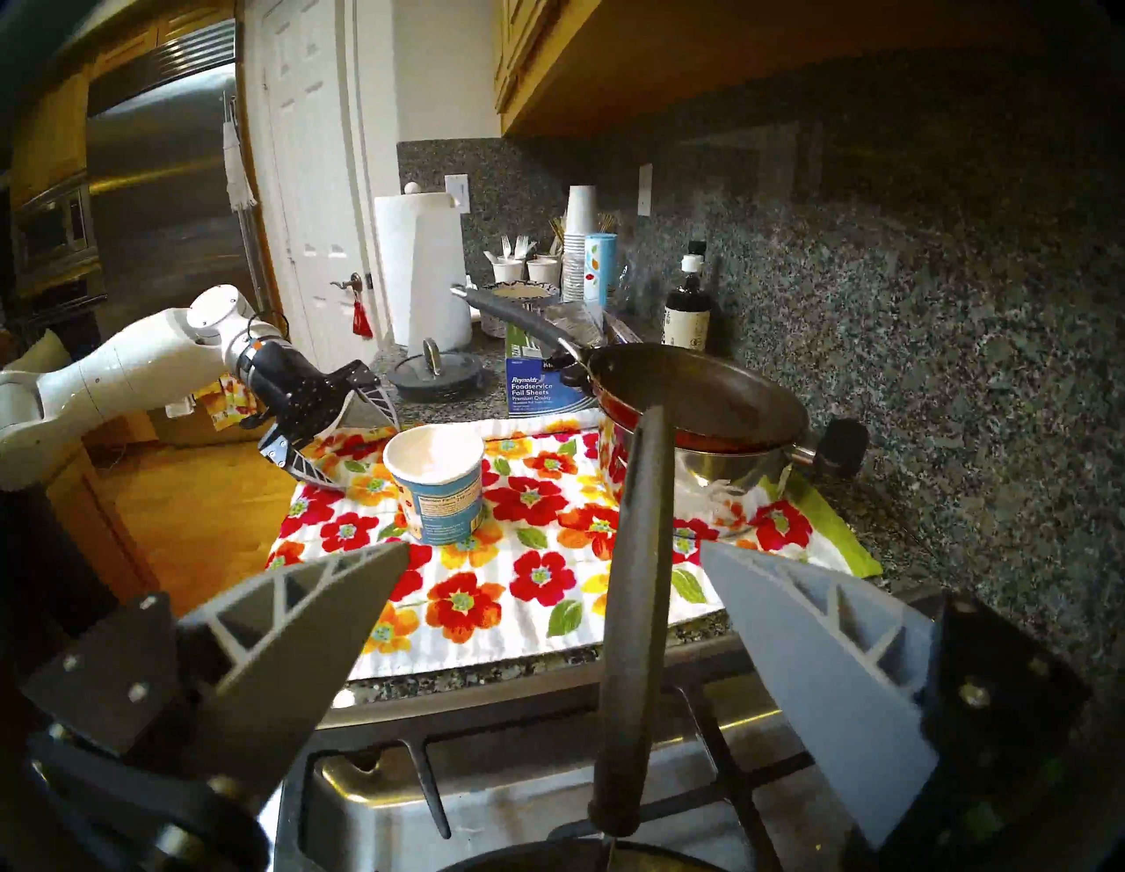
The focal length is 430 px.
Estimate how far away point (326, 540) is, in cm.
38.9
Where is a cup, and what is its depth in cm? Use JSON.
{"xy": [431, 461], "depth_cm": 39.7}
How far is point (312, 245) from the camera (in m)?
1.623
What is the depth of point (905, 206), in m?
0.343
